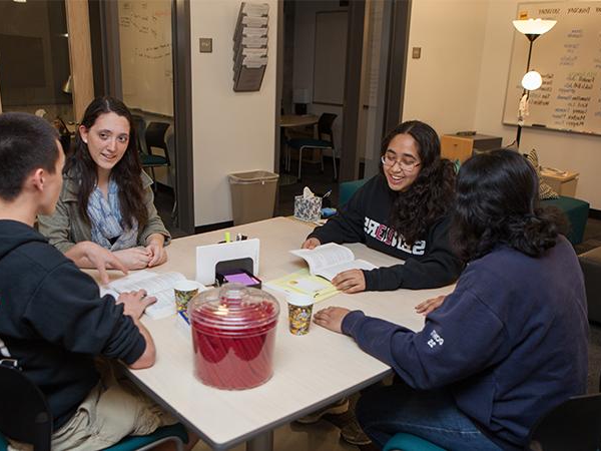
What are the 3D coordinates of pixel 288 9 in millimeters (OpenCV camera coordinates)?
(-164, -3000, 7660)

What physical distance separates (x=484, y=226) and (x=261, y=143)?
137 inches

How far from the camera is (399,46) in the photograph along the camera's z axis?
5360 mm

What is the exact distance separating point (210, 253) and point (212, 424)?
704 millimetres

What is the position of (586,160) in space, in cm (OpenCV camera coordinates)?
(274, -62, 547)

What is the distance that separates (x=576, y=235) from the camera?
444 cm

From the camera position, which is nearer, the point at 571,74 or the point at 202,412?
the point at 202,412

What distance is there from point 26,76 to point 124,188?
200cm

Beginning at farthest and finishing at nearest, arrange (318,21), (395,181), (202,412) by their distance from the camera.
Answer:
(318,21) > (395,181) > (202,412)

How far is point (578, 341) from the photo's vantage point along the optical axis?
129cm

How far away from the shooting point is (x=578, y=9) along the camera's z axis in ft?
17.4

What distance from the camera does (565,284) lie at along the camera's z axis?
1.29 meters

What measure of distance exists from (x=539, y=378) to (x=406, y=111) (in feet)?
15.1

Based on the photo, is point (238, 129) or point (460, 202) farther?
point (238, 129)

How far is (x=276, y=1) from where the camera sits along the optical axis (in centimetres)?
435

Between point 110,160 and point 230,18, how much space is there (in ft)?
8.27

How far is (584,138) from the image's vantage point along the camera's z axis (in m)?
5.44

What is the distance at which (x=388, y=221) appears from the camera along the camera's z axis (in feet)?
7.01

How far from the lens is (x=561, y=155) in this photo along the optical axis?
564 cm

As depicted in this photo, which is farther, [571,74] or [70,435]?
[571,74]

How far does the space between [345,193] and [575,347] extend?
2328 mm

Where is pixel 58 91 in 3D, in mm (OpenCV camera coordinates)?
(-1666, -922, 3703)

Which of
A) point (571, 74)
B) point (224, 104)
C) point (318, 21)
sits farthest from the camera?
point (318, 21)
